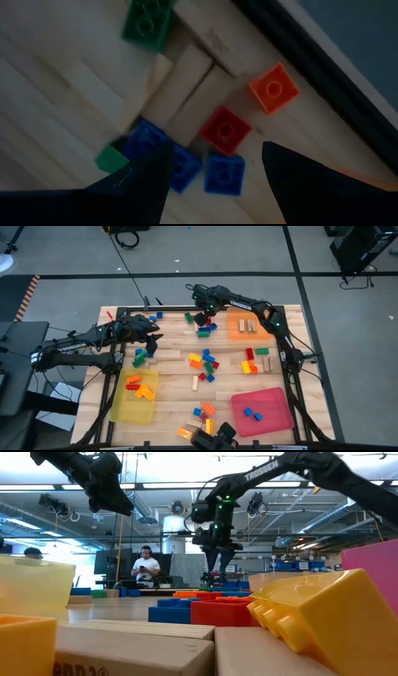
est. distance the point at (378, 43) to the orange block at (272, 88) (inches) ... 5
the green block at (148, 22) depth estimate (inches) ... 6
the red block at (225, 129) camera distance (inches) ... 7
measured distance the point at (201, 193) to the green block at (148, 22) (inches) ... 6
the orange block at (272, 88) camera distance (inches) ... 7
